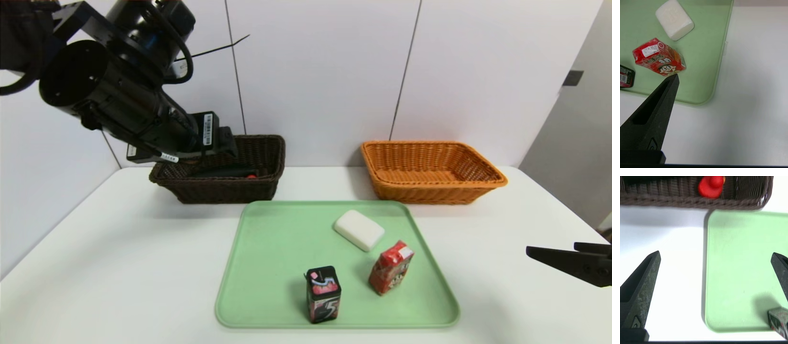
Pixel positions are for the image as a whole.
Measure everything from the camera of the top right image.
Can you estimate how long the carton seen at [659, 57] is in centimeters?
8.8
